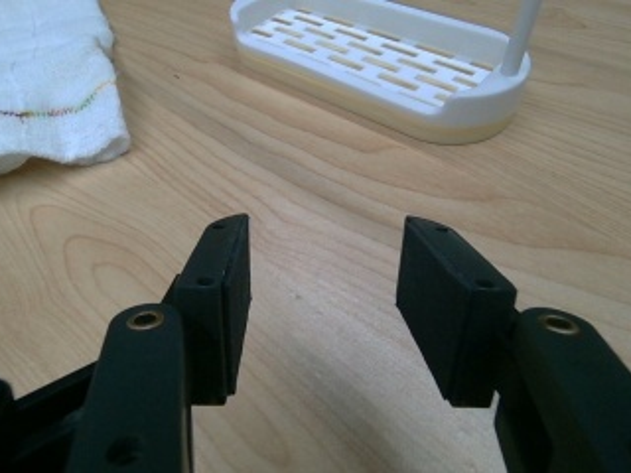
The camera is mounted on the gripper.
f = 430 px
is the rack at pixel 381,66 closer than 16 cm to the camera
A) No
B) Yes
Answer: A
How far off is the point at 446,148 from whoever took this picture?
A) 4.6 cm
B) 19.9 cm
C) 2.2 cm
D) 9.5 cm
Answer: B
Work out how far the point at 56,30 is from the camera's viewpoint.
A) 57.5 cm
B) 28.2 cm
C) 13.8 cm
Answer: B
Give me the range from the camera to the point at 131,144.
A) 14.4 cm
B) 21.0 cm
Answer: B
